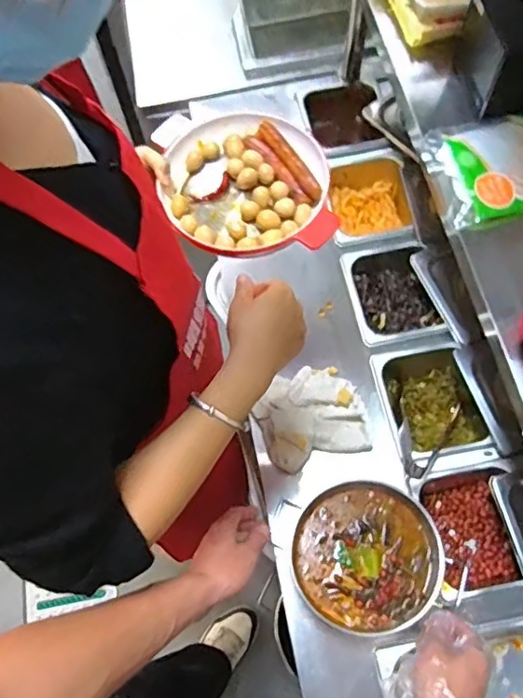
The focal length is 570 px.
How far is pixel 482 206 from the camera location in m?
0.725

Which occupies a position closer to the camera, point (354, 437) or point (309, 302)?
point (354, 437)

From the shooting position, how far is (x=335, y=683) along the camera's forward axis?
2.257 feet

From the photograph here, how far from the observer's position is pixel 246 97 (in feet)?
3.657

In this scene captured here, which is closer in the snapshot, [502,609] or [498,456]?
[502,609]

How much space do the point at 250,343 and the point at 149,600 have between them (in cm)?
25.0

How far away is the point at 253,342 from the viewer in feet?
1.661

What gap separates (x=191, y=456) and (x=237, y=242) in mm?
312

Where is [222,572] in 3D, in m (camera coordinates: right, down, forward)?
(-0.041, 0.233, 0.575)

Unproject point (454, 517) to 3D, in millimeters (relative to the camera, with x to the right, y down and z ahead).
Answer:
(287, 252, 834)

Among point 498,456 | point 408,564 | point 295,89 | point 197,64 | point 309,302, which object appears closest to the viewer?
point 408,564

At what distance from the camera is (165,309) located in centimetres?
46.0

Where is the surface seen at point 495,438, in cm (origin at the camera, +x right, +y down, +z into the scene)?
(33.1, 12.7, 80.0)

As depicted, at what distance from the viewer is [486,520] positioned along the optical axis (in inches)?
32.35

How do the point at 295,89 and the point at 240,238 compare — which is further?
the point at 295,89

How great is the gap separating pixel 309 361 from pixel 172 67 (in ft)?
3.000

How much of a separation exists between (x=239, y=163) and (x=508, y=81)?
353 mm

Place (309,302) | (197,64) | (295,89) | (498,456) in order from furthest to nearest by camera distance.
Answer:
(197,64)
(295,89)
(309,302)
(498,456)

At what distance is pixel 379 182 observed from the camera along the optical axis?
106.8 centimetres

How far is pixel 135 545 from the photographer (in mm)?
467

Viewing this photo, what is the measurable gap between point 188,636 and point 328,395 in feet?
2.798

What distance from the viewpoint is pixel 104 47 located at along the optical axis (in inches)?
55.57

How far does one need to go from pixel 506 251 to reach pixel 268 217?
1.036ft
